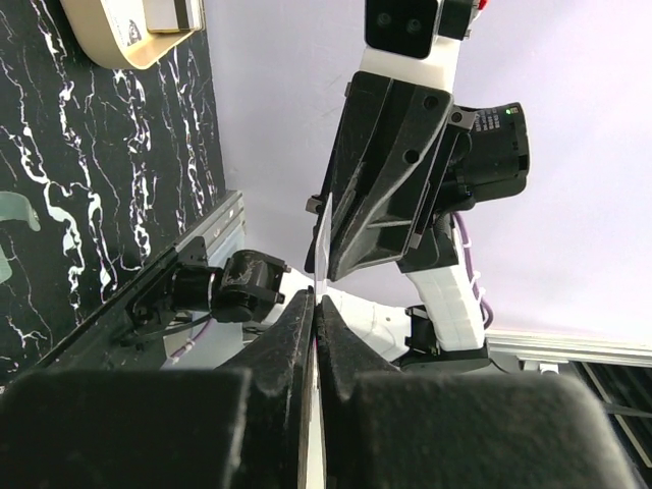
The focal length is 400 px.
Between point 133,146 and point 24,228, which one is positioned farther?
point 133,146

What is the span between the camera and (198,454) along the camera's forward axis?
30 mm

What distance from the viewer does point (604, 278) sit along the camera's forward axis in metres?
0.75

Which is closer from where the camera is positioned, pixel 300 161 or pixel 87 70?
pixel 87 70

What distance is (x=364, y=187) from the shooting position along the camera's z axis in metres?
0.21

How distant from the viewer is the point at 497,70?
2.000 feet

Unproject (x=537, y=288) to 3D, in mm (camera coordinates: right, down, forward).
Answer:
(428, 81, 777)

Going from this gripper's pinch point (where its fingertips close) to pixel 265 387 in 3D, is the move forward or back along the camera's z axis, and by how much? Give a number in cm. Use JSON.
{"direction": "back", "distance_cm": 10.8}

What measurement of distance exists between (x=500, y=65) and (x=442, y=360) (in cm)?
45.0

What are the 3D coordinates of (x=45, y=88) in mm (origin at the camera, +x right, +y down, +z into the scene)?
(-222, -129, 320)

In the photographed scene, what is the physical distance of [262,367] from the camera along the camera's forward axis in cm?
7.8

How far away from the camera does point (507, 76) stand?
2.005ft

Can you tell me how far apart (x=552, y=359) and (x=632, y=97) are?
1.661 ft

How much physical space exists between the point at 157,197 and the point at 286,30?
0.35 meters

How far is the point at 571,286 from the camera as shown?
76.5 centimetres

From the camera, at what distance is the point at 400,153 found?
0.696 feet

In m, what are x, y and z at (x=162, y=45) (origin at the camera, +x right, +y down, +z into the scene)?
(-0.167, -0.216, 0.423)

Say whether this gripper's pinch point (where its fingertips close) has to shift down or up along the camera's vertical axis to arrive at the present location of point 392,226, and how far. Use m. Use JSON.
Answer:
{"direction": "up", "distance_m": 0.031}

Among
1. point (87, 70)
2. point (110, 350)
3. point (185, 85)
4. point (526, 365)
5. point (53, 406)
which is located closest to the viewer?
point (53, 406)

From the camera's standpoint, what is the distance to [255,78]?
0.68m

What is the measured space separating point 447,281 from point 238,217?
0.48 metres

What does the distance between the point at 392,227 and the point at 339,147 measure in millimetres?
57

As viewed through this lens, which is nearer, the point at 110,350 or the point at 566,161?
the point at 110,350

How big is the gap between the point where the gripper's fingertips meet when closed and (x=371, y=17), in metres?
0.17

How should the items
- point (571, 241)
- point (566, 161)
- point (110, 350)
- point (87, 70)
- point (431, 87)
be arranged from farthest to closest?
point (571, 241) > point (566, 161) > point (110, 350) > point (87, 70) > point (431, 87)

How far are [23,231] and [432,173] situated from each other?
1.007 feet

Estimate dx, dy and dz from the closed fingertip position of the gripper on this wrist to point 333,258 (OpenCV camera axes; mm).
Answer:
(9, -14, 45)
